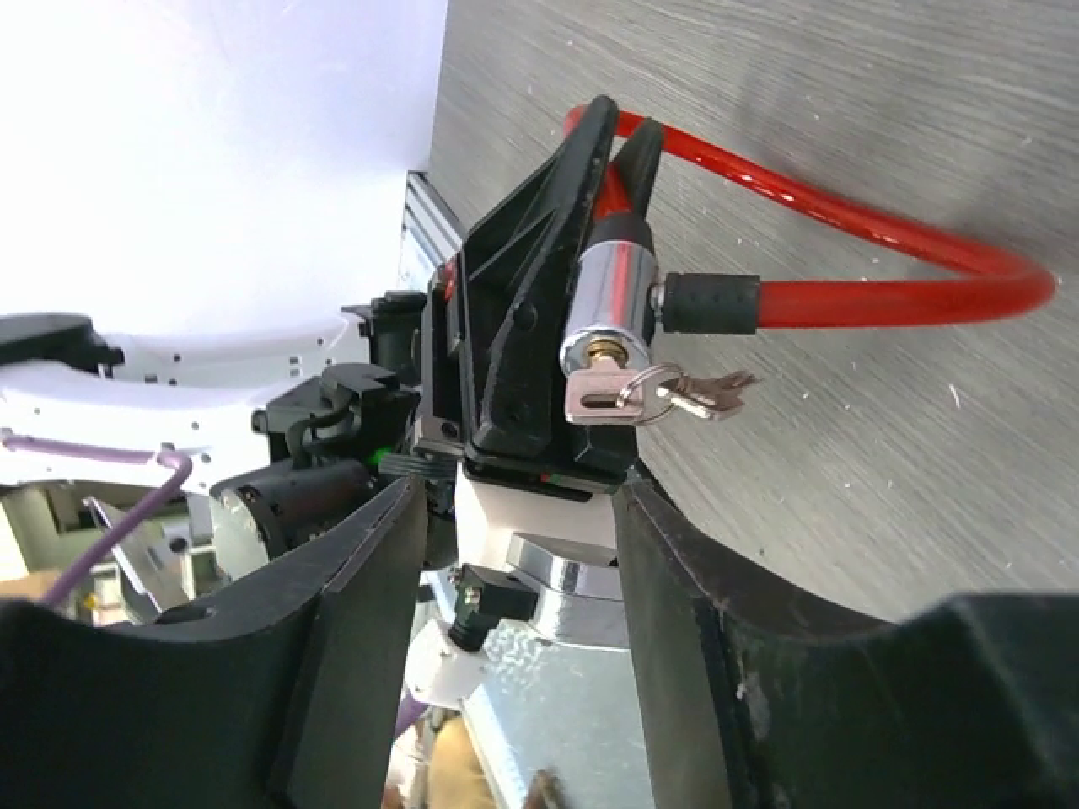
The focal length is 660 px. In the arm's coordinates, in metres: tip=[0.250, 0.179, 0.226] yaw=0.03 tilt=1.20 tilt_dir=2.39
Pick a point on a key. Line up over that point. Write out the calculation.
Key: pixel (713, 400)
Going straight down, the gripper lands at: (1023, 415)
Offset right in the picture ≈ 0.005 m, ignoring height (the point only appears left of the landing spot because of the viewpoint)
Offset up in the picture ≈ 0.018 m
Picture right, in the arm's axes = (cos(yaw), sin(yaw)) = (cos(0.03), sin(0.03)) = (1.000, 0.030)
Picture up, in the arm's axes = (-sin(yaw), cos(yaw)) = (-0.030, 1.000)
Move = offset right × picture right + offset up × picture up = 0.005 × (1.000, 0.030) + 0.018 × (-0.030, 1.000) = (0.004, 0.018) m
Target = tip + move = (0.250, 0.179) + (0.004, 0.018) = (0.254, 0.197) m
Distance to move = √(0.004² + 0.018²) = 0.018 m
Lined up before moving (within 0.02 m)? 0.018 < 0.02, so yes
